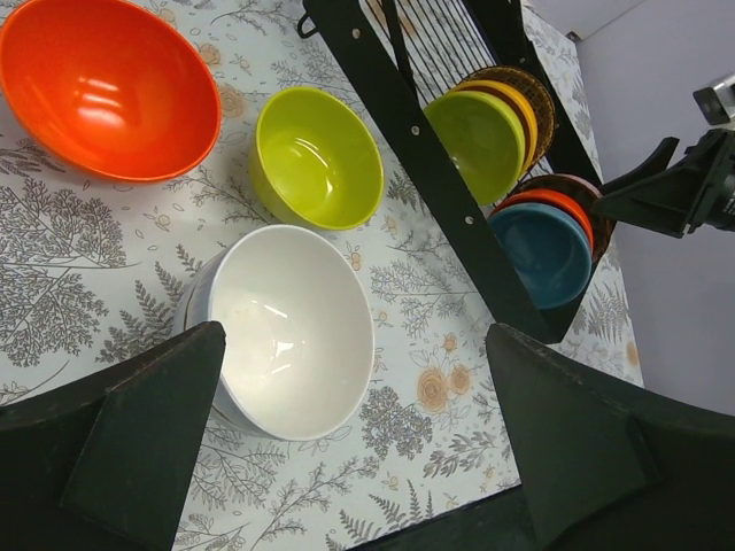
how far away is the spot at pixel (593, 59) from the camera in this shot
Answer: 85.0 centimeters
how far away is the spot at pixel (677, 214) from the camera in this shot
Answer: 42.1 centimeters
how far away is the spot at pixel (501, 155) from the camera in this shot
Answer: 41.9 centimeters
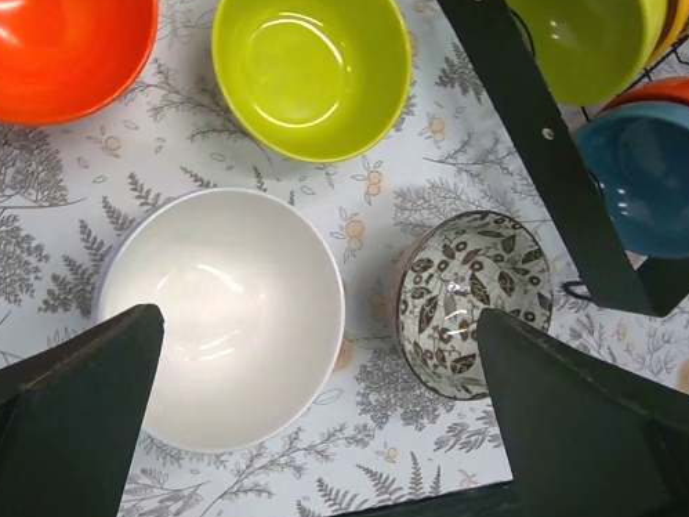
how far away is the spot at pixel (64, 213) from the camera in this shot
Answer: 28.7 centimeters
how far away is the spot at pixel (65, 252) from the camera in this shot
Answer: 28.8 centimeters
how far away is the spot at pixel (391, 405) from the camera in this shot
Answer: 38.1 centimeters
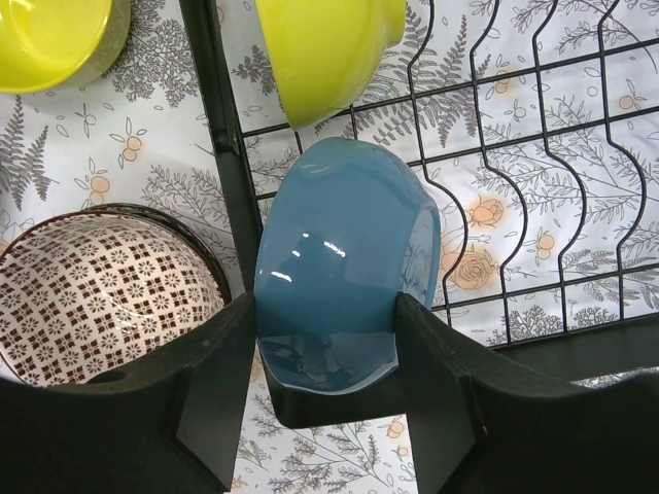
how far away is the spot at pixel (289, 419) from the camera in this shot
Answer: 21.1 centimeters
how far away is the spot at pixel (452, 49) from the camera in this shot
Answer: 24.5 centimeters
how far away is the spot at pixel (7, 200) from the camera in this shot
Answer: 27.1 centimeters
